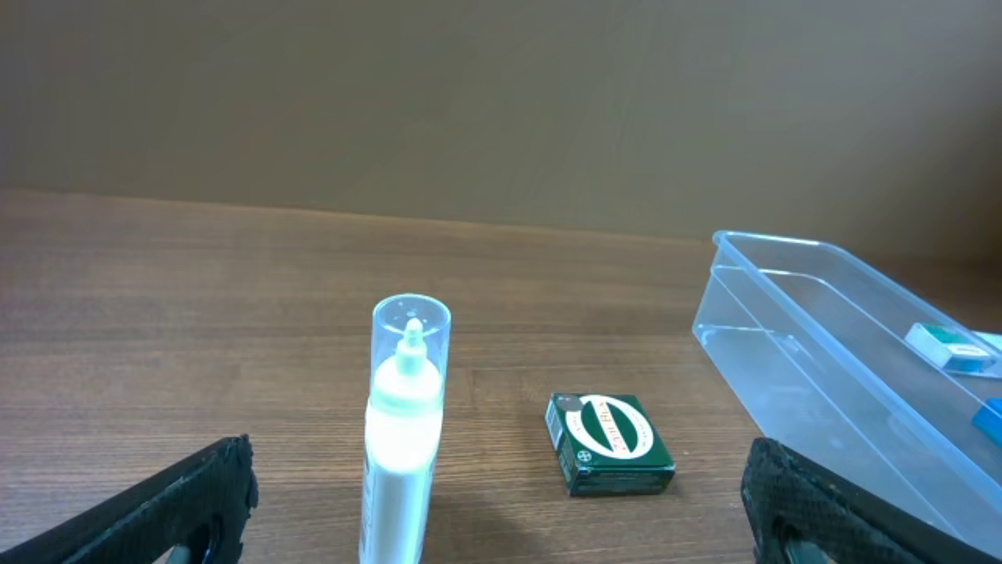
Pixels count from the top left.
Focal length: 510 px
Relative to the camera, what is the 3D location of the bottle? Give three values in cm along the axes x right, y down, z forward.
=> -3.8, 7.4, 18.5
